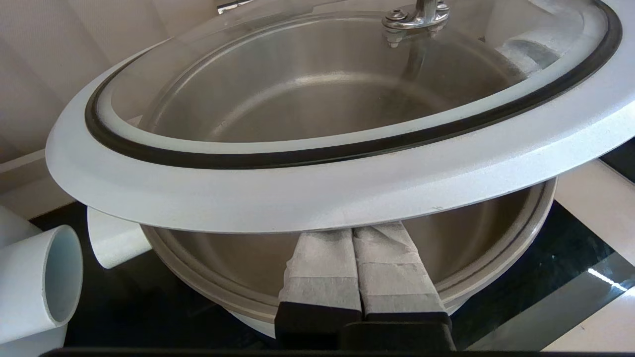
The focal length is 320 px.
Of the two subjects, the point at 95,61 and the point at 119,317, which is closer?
the point at 119,317

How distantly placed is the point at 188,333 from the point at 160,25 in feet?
1.101

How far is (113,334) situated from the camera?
0.273 m

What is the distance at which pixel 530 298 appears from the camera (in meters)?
0.269

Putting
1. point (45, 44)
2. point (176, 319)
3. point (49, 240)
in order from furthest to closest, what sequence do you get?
point (45, 44) → point (176, 319) → point (49, 240)

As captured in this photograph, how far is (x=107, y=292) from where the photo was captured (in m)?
0.295

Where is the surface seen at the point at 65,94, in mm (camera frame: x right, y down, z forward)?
(-301, -104, 377)

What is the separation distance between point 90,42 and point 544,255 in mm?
510

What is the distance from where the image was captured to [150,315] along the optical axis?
281 millimetres

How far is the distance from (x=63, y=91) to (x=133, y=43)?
0.333ft

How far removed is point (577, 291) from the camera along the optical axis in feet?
0.886

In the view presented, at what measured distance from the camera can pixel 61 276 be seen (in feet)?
0.803

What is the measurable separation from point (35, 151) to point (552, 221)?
1.963ft

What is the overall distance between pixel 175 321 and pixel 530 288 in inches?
12.03

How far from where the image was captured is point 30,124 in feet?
1.258

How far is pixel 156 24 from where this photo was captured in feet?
1.209

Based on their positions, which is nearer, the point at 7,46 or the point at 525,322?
the point at 525,322

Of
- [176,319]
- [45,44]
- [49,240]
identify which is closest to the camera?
[49,240]

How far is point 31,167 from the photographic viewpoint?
392mm

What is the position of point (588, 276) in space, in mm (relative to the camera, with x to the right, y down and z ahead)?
(232, 82, 276)

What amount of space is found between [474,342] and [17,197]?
52.3 centimetres

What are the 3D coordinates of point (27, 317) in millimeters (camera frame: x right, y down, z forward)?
(-190, 88, 207)

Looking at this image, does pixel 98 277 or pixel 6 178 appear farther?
pixel 6 178
